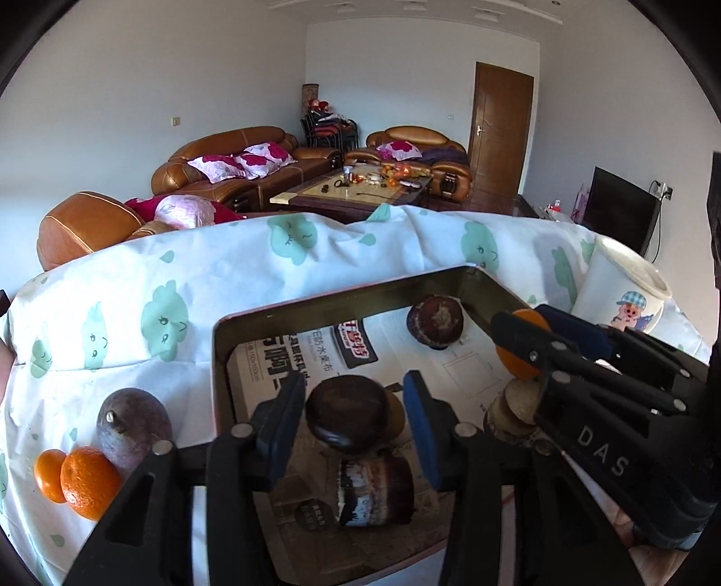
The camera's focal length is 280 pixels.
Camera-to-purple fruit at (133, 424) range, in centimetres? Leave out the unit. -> 9.5
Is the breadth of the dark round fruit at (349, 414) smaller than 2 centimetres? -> No.
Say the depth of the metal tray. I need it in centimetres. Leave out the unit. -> 13.1
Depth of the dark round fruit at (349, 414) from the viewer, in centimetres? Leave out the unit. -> 9.6
